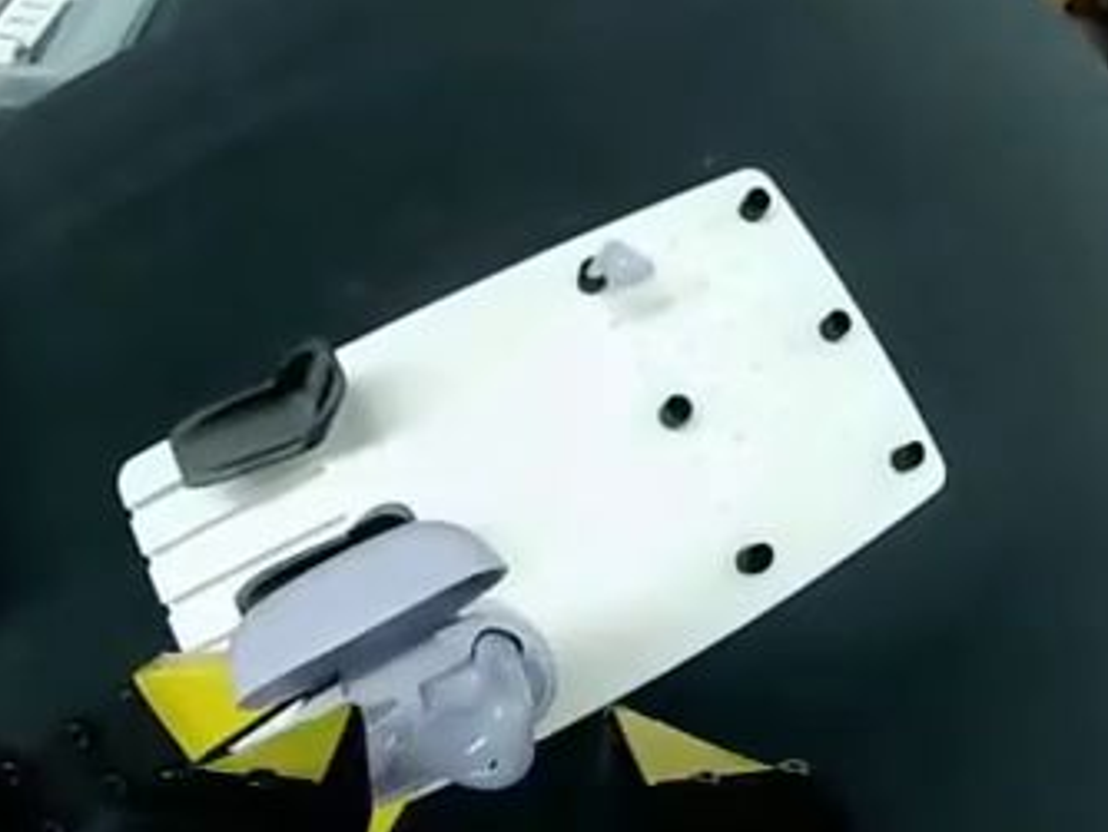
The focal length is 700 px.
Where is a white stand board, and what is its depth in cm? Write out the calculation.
Location: (505, 406)
Edge pixels: (435, 307), (627, 690)
Size in the image = sqrt((627 - 435)^2 + (690 - 307)^2) = 428 px
Physical size ≈ 15.6 cm
Distance from the camera = focal length * physical size / size in the image = 700 * 15.6 / 428 = 25.5 cm
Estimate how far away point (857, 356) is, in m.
0.255
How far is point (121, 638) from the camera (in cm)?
24.4
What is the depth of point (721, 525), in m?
0.242
